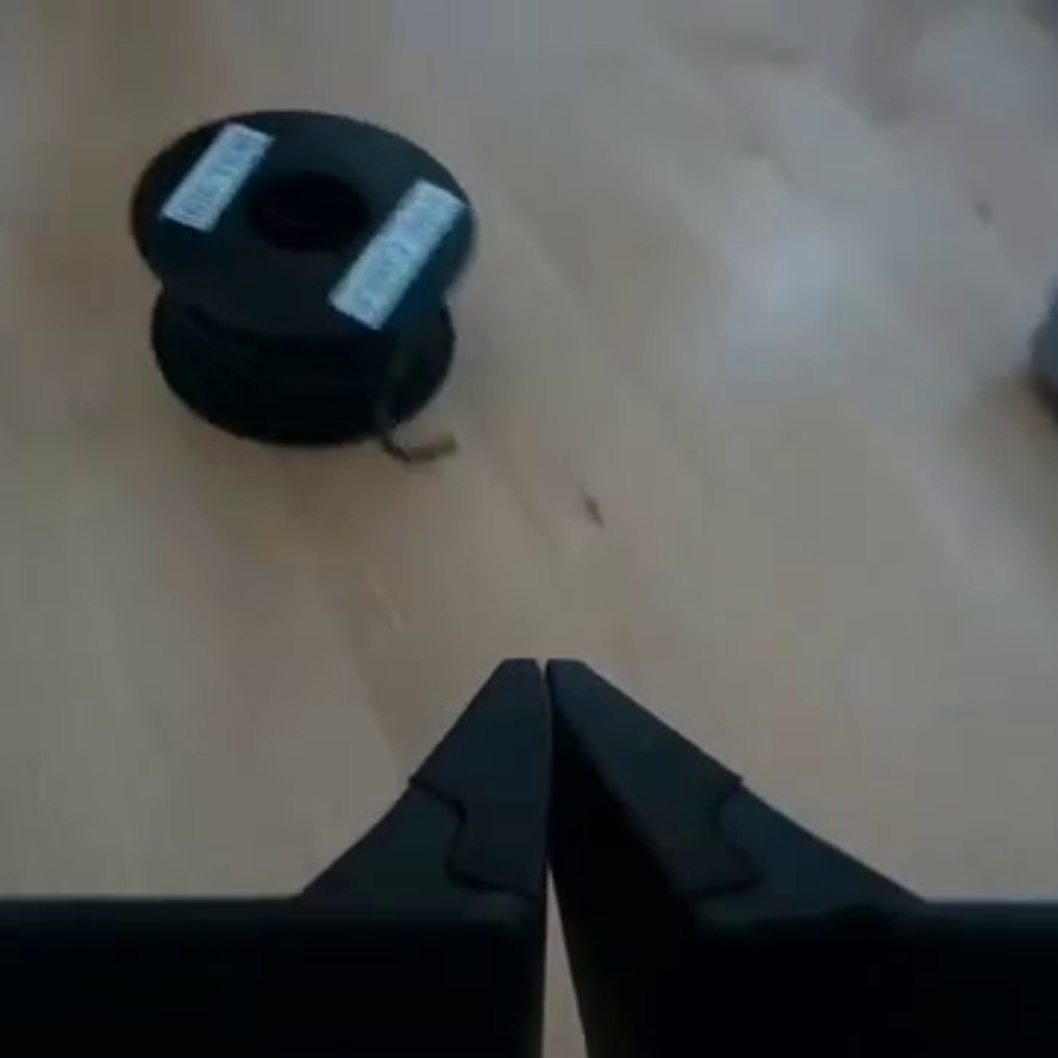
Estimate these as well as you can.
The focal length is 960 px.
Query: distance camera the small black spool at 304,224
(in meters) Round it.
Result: 0.20m.
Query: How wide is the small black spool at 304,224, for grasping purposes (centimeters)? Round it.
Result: 6cm.
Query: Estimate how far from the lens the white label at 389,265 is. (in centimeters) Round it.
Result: 18cm.
